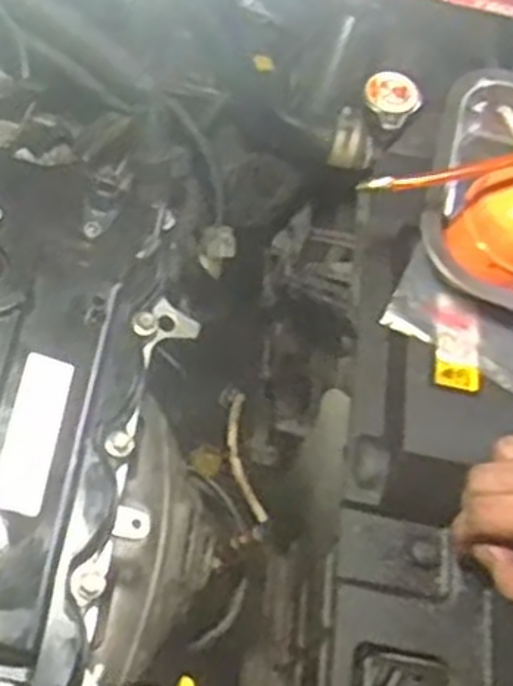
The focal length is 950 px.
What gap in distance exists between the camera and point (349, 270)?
0.754m

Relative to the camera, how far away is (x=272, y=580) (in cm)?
107.8

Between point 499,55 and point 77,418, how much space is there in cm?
45.9

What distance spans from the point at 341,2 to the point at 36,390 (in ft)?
1.427

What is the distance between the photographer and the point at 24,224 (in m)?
0.571

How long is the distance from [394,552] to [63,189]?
30.1 centimetres

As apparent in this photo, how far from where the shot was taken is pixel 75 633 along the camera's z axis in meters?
0.511

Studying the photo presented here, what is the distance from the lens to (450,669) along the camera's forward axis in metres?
0.563

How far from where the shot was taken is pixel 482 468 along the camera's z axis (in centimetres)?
56.5

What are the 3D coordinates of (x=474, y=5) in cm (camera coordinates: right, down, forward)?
(17.9, -27.9, 77.4)

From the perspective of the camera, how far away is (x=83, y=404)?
21.45 inches

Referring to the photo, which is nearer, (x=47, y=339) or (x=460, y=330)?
(x=47, y=339)

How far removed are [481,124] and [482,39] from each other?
122 mm

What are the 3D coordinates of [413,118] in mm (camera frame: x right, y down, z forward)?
(117, -170, 711)

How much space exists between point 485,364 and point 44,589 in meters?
0.300

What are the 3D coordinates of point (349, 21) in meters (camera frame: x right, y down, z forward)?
(0.076, -0.264, 0.763)

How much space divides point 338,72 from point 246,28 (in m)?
0.094

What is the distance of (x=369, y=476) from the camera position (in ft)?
1.953

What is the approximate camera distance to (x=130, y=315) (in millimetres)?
591
